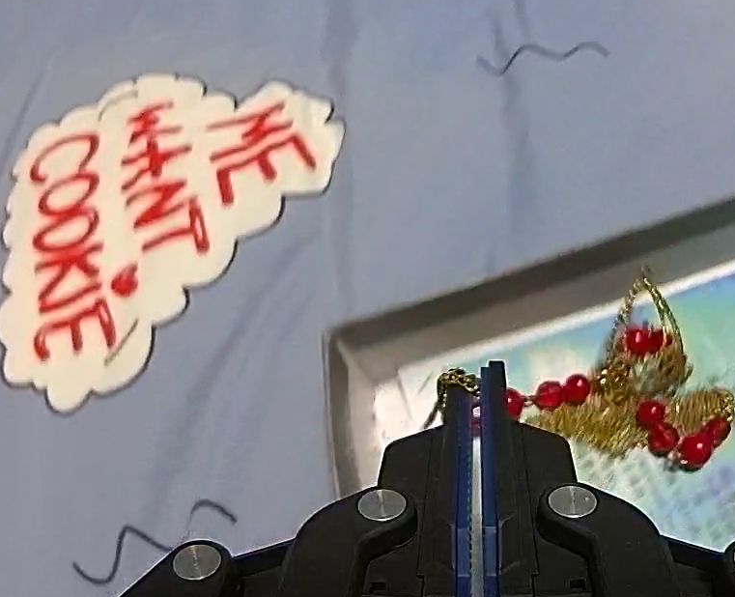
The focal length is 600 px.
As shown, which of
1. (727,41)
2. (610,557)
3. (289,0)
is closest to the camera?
(610,557)

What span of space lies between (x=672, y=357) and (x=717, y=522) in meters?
0.05

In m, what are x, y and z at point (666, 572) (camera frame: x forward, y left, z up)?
(0.062, -0.035, -0.035)

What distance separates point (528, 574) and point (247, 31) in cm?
27.4

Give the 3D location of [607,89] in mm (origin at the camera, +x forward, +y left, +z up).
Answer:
(217, -96, 85)

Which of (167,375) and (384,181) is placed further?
(384,181)

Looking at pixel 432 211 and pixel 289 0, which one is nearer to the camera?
pixel 432 211

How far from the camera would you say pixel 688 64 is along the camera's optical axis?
0.719 feet

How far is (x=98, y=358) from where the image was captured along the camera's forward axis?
0.615 ft

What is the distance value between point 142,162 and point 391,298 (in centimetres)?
12.3

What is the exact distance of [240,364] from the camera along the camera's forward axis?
18.0cm

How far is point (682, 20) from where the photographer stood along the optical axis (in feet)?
0.78

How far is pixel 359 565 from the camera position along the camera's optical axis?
7.2 cm

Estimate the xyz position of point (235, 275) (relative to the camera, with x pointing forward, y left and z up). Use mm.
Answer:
(197, 45, 7)

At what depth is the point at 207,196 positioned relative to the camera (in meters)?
0.22

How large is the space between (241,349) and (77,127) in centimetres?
15.1

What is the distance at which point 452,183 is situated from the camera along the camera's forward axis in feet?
0.67

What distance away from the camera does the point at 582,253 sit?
149mm

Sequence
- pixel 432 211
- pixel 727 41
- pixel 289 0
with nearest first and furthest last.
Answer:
pixel 432 211 < pixel 727 41 < pixel 289 0

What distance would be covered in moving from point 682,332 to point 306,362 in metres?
0.11

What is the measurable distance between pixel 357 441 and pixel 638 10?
0.24 m

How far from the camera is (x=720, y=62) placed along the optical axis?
21.8 cm
